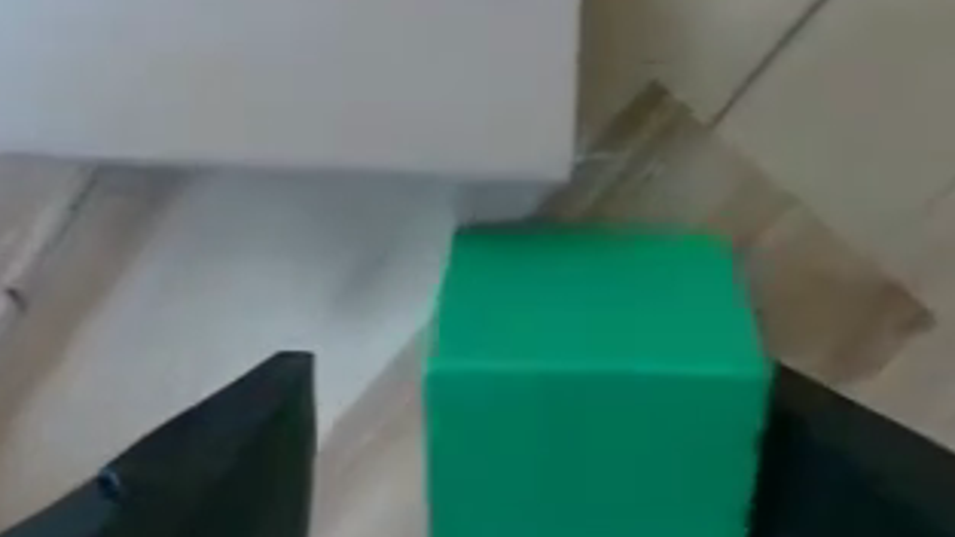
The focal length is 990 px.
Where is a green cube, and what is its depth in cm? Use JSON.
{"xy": [599, 370], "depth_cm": 8.6}
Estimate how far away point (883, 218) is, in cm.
10.8
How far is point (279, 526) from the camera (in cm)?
8.7
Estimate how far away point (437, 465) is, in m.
0.09
